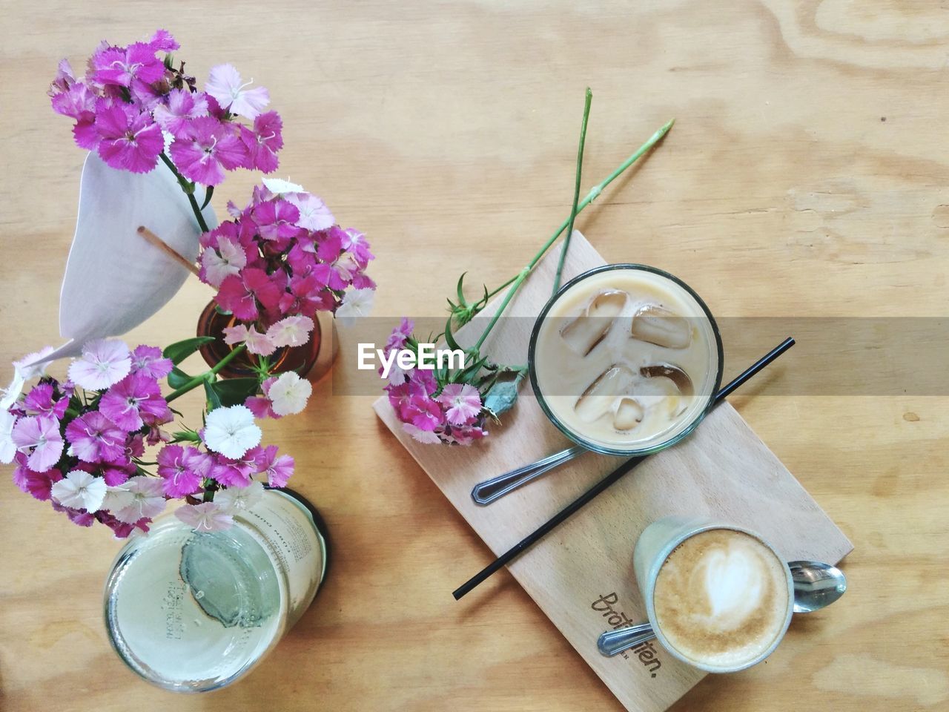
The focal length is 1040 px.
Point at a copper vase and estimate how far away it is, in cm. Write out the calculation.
Pixel: (281, 358)
Opposite edges: (197, 334), (335, 354)
Size in pixels = √((335 - 197)² + (354 - 334)²) = 139 px
Real size ≈ 6.6 cm
Distance from the camera = focal length × real size / size in pixels = 1040 × 6.6 / 139 = 49.4 cm
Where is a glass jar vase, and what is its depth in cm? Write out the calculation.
Pixel: (214, 592)
Opposite edges: (116, 650), (325, 527)
Size in pixels = √((325 - 116)² + (650 - 527)²) = 243 px
Real size ≈ 10.7 cm
Distance from the camera = focal length × real size / size in pixels = 1040 × 10.7 / 243 = 45.8 cm
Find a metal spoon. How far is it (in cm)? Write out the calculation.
Pixel: (807, 601)
Opposite edges: (596, 644), (844, 576)
Size in pixels = √((844 - 596)² + (644 - 576)²) = 257 px
Real size ≈ 12.6 cm
Distance from the camera = focal length × real size / size in pixels = 1040 × 12.6 / 257 = 51.0 cm
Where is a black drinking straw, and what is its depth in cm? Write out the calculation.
Pixel: (606, 484)
Opposite edges: (454, 598), (793, 342)
Size in pixels = √((793 - 454)² + (598 - 342)²) = 425 px
Real size ≈ 21.1 cm
Distance from the camera = focal length × real size / size in pixels = 1040 × 21.1 / 425 = 51.6 cm
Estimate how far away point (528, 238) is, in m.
0.54
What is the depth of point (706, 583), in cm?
47.9
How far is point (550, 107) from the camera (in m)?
0.54
